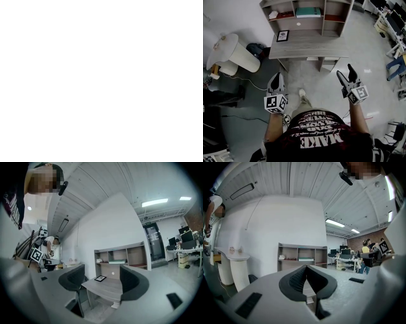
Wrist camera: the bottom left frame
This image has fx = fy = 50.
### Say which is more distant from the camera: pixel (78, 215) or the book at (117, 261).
pixel (78, 215)

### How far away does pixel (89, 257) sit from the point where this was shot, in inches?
Estimated at 47.4 inches.

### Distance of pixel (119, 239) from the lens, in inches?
Its depth is about 32.9 inches.

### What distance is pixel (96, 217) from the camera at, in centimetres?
Looks like 128.6 centimetres.

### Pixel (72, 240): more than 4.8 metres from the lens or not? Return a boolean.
False

